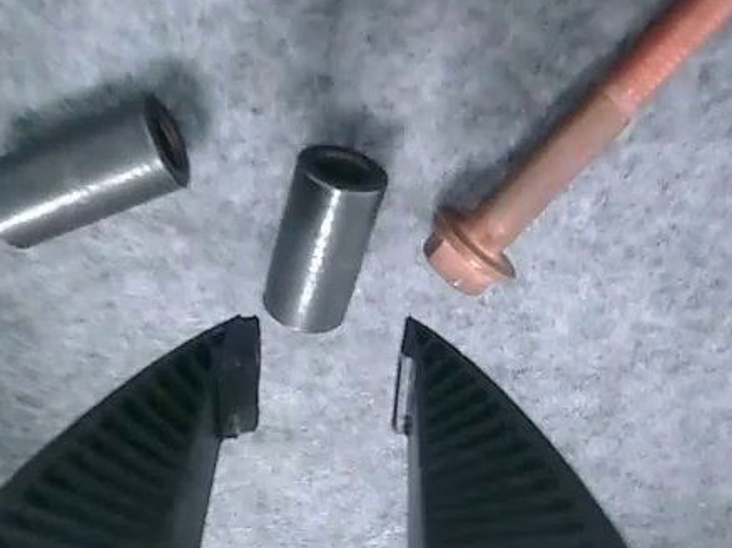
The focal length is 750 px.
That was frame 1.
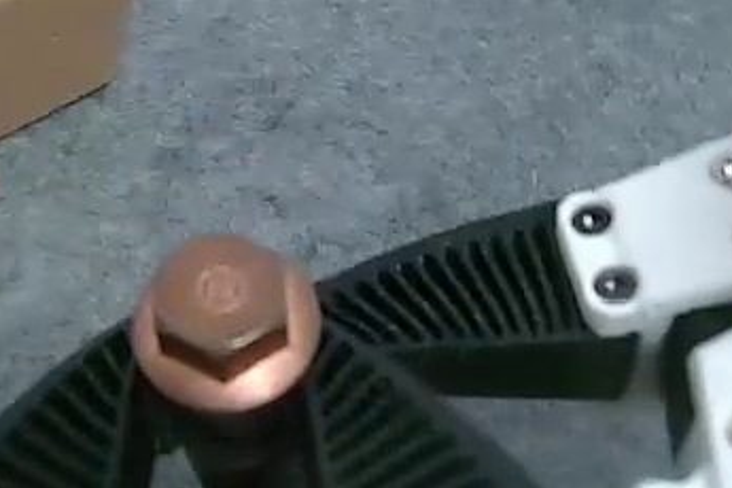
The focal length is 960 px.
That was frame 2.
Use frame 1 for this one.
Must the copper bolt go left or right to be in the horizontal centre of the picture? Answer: left
